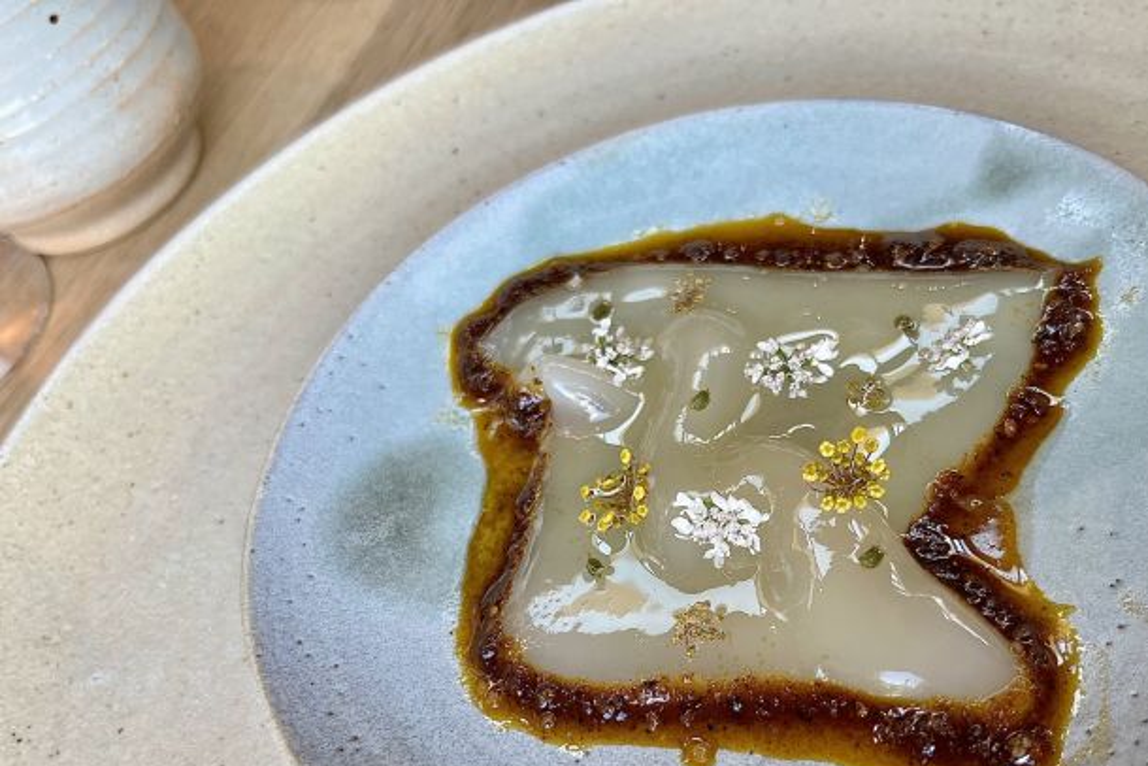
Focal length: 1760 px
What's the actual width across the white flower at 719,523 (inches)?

I'd put it at 0.7 inches.

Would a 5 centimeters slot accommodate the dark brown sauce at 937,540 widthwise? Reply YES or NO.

NO.

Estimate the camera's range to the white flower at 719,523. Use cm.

Its depth is about 33.0 centimeters.

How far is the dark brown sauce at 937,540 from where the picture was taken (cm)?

Estimated at 33.1 centimeters.

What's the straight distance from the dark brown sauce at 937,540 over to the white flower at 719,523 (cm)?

roughly 4.1 centimeters

